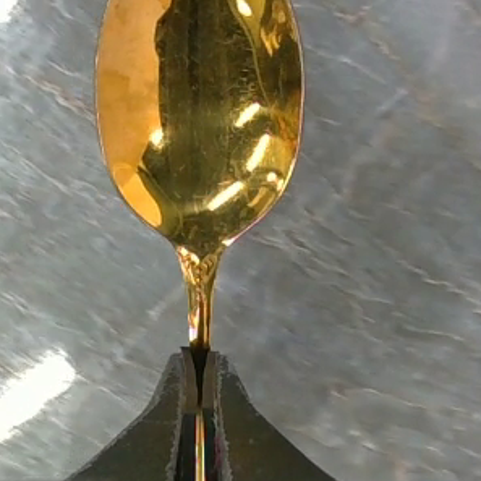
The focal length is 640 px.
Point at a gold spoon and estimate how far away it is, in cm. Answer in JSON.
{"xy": [198, 63], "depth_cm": 11.6}
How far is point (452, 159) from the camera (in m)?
0.189
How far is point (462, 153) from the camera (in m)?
0.189
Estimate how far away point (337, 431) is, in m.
0.207
